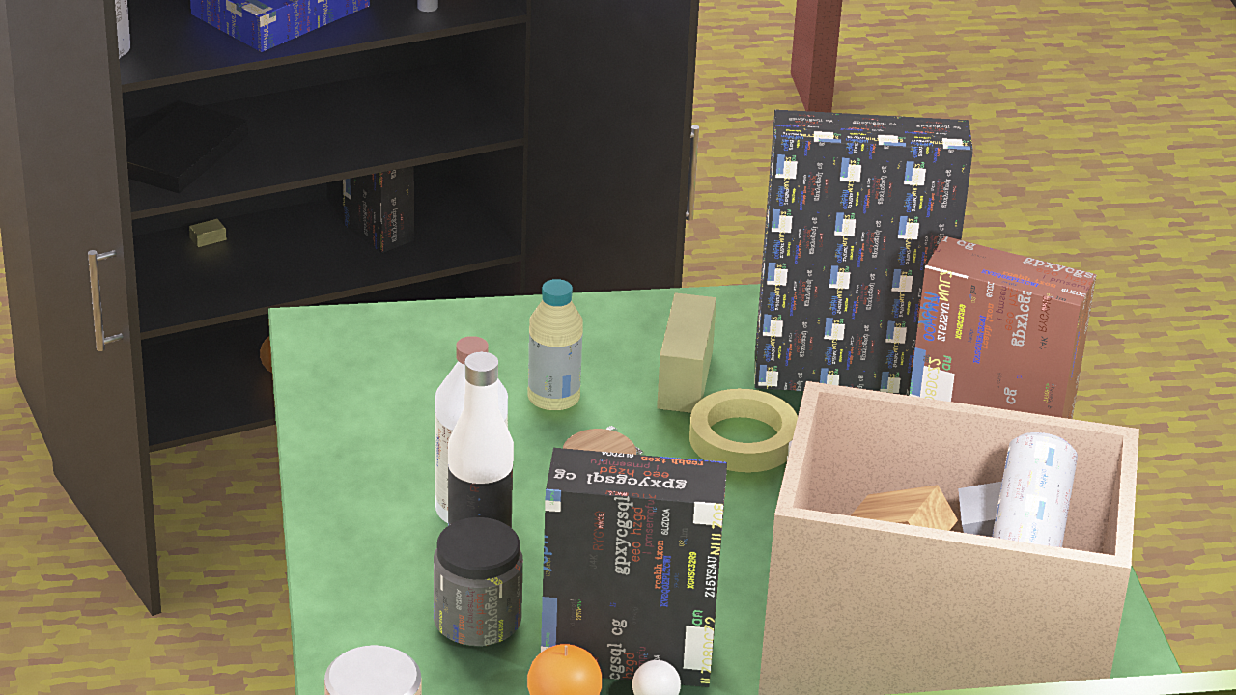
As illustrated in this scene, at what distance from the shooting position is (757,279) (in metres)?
4.48

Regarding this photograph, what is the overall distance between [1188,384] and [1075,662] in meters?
2.03

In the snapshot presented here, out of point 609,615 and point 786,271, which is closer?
point 609,615

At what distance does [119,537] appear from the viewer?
375.8 cm

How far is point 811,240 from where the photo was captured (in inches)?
106.78

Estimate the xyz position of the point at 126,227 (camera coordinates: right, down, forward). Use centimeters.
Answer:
(-61.2, -15.0, 336.4)

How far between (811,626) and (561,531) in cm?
23.3

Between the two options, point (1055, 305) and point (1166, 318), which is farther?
point (1166, 318)

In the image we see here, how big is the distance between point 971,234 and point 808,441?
7.491 feet

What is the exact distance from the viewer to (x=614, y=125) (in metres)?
3.79

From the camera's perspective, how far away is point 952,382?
2659 mm

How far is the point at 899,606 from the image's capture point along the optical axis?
2.32 meters

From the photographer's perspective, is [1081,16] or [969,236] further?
[1081,16]

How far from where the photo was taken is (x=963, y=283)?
2.59 m

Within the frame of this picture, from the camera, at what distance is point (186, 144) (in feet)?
12.77

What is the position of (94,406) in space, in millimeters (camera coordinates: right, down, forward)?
(-714, 81, 3688)

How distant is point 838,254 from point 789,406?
16.5 cm
